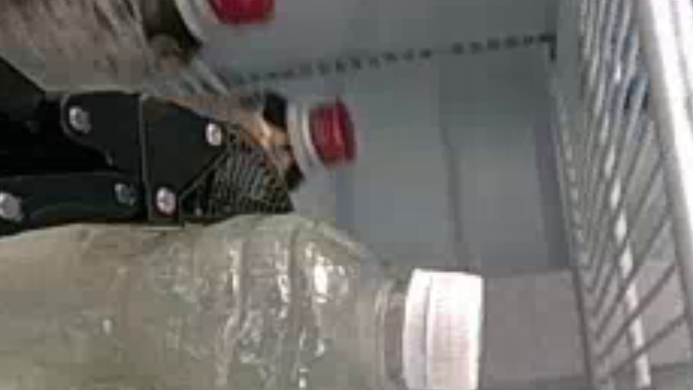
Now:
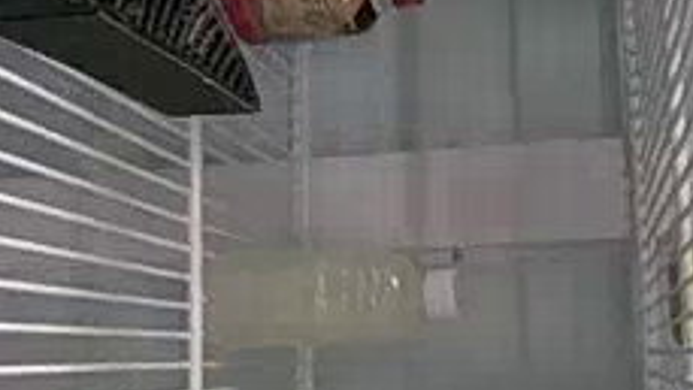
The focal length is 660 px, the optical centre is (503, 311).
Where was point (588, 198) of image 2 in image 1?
[540, 336]
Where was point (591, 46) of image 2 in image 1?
[531, 178]
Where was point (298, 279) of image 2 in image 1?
out of view
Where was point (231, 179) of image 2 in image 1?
hidden
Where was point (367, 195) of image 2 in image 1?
hidden
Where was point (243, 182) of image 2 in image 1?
hidden
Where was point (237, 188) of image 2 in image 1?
hidden
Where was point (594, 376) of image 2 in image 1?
out of view
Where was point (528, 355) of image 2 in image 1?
out of view
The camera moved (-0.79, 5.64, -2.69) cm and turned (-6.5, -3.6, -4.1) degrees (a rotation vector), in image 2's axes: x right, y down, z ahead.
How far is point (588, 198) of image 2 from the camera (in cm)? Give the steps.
Match in image 1: (540, 336)
Lens distortion: small
Corrected for the turn = (540, 336) rotated by (6.5, 3.6, 4.1) degrees = (583, 265)
Disparity in y = 265 - 198 = 67 px
Pixels from centre = 265 - 311 = -46 px
Depth = (focal length * move down - pixels from centre * move ahead) / disparity = (660 * 5.64 - (-46) * (-2.69)) / 67 = (3722.4 - 123.74) / 67 = 3598.66 / 67 = 53.7 cm
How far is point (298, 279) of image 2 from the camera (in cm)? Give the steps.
Match in image 1: out of view, so can't triangulate
Depth by eye: about 38.9 cm
